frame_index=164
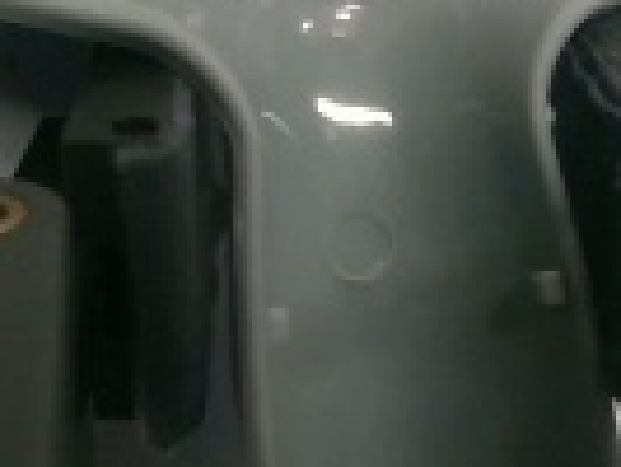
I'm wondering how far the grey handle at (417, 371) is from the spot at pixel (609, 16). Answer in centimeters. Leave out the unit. 4.1
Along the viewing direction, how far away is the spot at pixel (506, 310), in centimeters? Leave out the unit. 9.2
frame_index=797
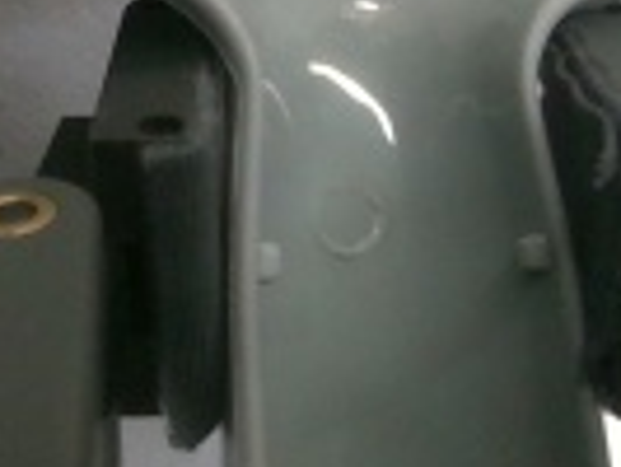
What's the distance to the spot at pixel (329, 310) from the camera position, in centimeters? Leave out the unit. 8.6
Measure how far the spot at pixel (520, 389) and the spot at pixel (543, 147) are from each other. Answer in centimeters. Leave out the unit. 2.2
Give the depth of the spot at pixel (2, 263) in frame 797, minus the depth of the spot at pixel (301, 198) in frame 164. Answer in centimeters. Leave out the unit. -2.2
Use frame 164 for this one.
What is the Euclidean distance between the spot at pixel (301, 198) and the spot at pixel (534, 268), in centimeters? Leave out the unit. 2.2
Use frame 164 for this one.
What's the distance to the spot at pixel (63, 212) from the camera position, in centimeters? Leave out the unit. 7.8
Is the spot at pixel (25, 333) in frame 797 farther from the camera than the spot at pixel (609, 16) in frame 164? no
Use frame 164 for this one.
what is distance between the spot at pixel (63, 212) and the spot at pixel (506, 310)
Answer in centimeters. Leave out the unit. 4.0
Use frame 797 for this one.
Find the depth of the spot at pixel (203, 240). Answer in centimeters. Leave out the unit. 8.2
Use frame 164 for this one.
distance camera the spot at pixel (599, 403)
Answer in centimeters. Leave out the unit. 9.0
